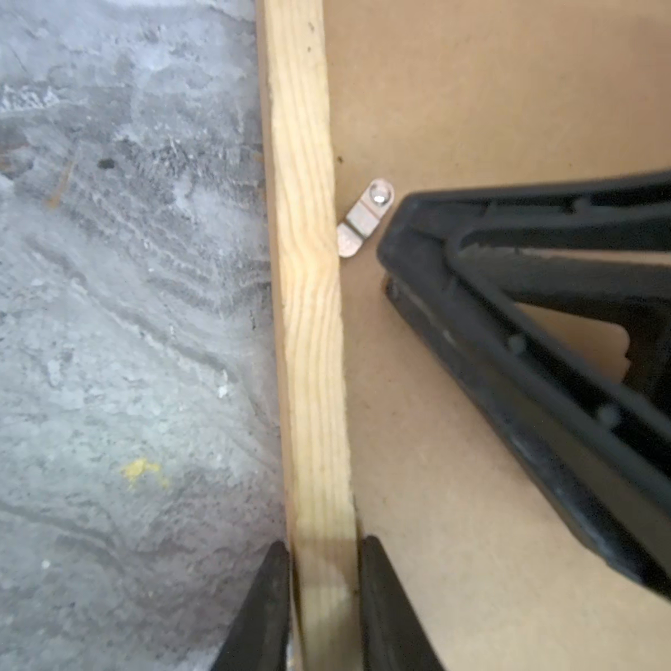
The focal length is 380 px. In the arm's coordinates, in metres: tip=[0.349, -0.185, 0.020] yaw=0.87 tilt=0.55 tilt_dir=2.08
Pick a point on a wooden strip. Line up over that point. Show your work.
Wooden strip: at (328, 592)
Where the gripper would land: (320, 561)
Offset right in the picture ≈ -0.001 m
Offset up in the picture ≈ -0.001 m
Picture right, in the arm's axes = (cos(yaw), sin(yaw)) = (cos(0.87), sin(0.87)) = (0.645, 0.764)
Picture up, in the arm's axes = (-sin(yaw), cos(yaw)) = (-0.764, 0.645)
Move = offset right × picture right + offset up × picture up = -0.001 × (0.645, 0.764) + (-0.001) × (-0.764, 0.645) = (0.000, -0.001) m
Target = tip + move = (0.349, -0.185) + (0.000, -0.001) = (0.349, -0.186) m
Length of the move = √(0.000² + (-0.001)²) = 0.001 m
Lined up to begin with (within 0.02 m)? 0.001 < 0.02, so yes
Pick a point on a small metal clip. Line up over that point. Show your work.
Small metal clip: at (361, 220)
Where the gripper would land: (320, 561)
Offset right in the picture ≈ 0.012 m
Offset up in the picture ≈ 0.082 m
Picture right, in the arm's axes = (cos(yaw), sin(yaw)) = (cos(0.87), sin(0.87)) = (0.645, 0.764)
Picture up, in the arm's axes = (-sin(yaw), cos(yaw)) = (-0.764, 0.645)
Move = offset right × picture right + offset up × picture up = 0.012 × (0.645, 0.764) + 0.082 × (-0.764, 0.645) = (-0.055, 0.062) m
Target = tip + move = (0.349, -0.185) + (-0.055, 0.062) = (0.294, -0.123) m
Length of the move = √((-0.055)² + 0.062²) = 0.083 m
Lined up to begin with (within 0.02 m)? 0.083 ≥ 0.02, so no
